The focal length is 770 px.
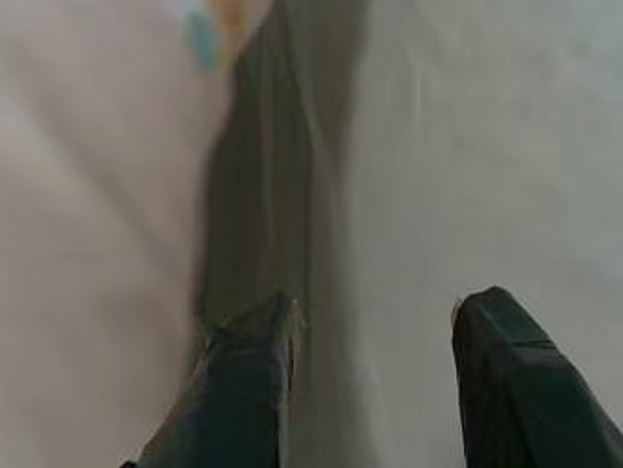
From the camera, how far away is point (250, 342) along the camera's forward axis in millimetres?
86

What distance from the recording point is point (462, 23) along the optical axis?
45.8cm

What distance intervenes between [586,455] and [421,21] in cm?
43.0

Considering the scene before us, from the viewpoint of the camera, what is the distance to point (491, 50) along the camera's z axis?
0.442m

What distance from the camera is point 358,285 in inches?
16.69

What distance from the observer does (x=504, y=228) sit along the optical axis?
0.392 meters

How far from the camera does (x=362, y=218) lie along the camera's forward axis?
438 millimetres

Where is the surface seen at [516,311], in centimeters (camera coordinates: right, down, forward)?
(2.6, 1.0, 9.8)

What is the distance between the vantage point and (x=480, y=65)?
0.442m

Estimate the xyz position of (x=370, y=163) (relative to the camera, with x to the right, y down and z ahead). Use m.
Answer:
(0.033, -0.041, 0.446)

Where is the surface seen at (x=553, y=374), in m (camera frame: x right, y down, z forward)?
(0.025, 0.015, 0.081)

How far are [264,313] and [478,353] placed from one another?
0.088 feet

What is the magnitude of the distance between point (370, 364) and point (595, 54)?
7.76 inches

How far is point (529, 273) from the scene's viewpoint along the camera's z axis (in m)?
0.374

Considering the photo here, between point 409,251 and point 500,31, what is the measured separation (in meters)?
0.141

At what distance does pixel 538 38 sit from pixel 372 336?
0.188 m

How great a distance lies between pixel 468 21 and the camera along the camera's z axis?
456 mm
